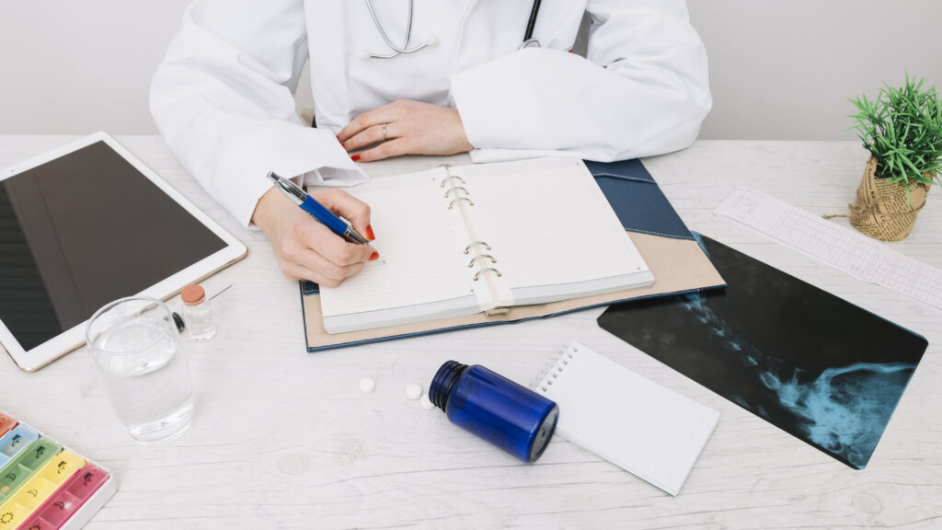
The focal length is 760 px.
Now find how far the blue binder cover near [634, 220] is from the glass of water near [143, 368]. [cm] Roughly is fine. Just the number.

43

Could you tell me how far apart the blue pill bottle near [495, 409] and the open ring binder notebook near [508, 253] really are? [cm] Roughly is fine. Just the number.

16

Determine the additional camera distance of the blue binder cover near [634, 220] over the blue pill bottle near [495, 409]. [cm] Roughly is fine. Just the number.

18

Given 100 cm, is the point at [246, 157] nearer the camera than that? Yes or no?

Yes.

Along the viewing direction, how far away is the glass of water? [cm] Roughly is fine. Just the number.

51

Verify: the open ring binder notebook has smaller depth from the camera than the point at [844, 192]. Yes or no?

Yes.

